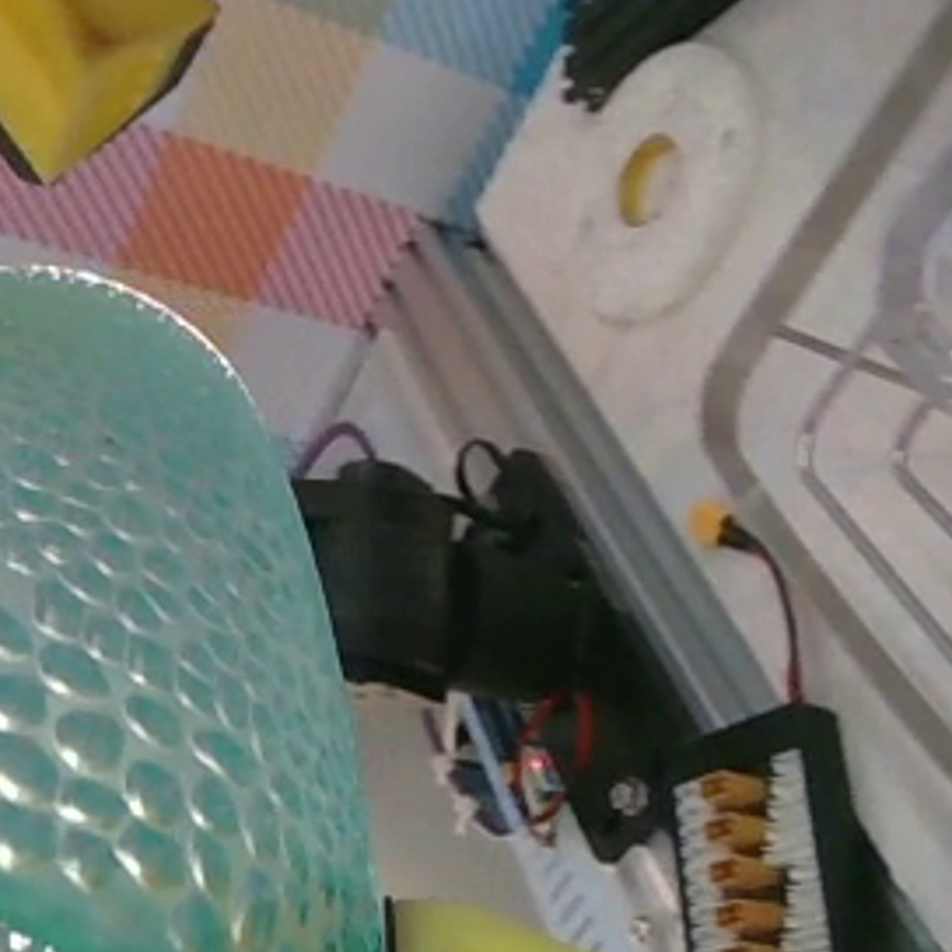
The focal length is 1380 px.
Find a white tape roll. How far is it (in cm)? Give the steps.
Position in the image: (677, 155)
Edges: (602, 318), (720, 52)
Apparent size = sqrt((720 - 602)^2 + (318 - 52)^2) = 291 px
Physical size: about 12.3 cm
Distance = focal length * physical size / apparent size = 1380 * 12.3 / 291 = 58.3 cm
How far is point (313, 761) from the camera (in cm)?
8.0
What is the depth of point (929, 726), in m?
0.424
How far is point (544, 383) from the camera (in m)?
0.660
